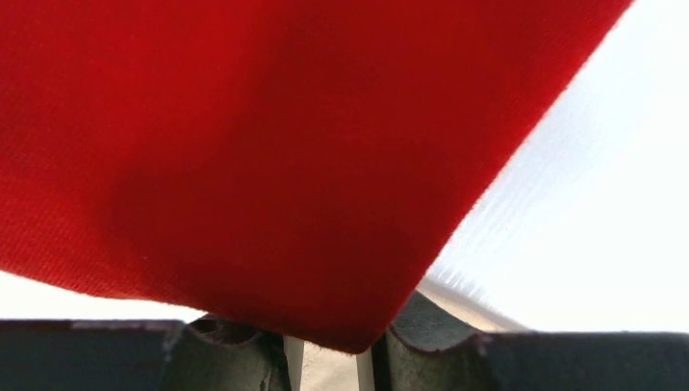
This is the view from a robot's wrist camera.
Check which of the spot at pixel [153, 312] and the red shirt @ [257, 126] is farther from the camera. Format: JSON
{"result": "spot at pixel [153, 312]"}

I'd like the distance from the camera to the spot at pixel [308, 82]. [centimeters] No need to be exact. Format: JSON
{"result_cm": 7}

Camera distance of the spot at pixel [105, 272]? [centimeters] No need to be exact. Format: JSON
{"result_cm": 8}

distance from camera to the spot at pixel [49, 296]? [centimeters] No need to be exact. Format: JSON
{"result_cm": 15}

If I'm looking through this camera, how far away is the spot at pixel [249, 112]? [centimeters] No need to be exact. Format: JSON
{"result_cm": 7}

